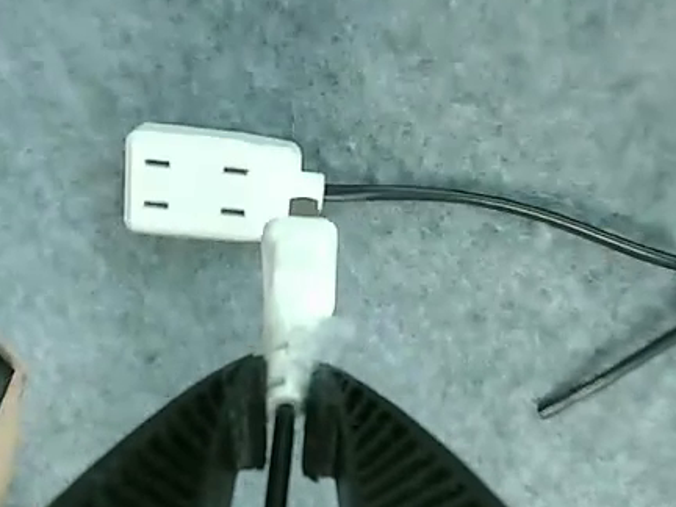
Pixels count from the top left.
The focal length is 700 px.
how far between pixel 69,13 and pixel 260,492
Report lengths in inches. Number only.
6.6
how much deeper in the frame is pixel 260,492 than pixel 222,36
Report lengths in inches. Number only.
1.7
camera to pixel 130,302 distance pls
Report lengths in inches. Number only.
8.9
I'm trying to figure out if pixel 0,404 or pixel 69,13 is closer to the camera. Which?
pixel 69,13
